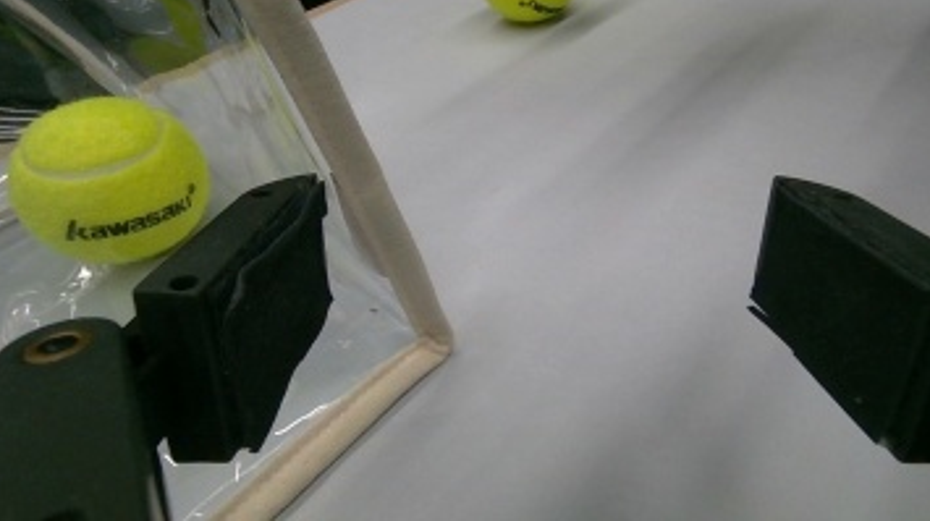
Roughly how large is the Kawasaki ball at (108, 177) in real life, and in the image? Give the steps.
Physical size ≈ 6.3 cm
Edges: (108, 98), (108, 263)
Size in the image = 263 − 98 = 165 px
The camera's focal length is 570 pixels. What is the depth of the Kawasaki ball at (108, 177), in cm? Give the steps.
Distance = focal length × physical size ÷ size in the image = 570 × 6.3 ÷ 165 = 21.8 cm
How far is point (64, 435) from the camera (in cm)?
5.6
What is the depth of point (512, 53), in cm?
34.7
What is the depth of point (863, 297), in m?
0.065
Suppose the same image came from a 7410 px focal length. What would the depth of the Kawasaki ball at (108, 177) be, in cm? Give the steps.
Distance = focal length × physical size ÷ size in the image = 7410 × 6.3 ÷ 165 = 282.9 cm
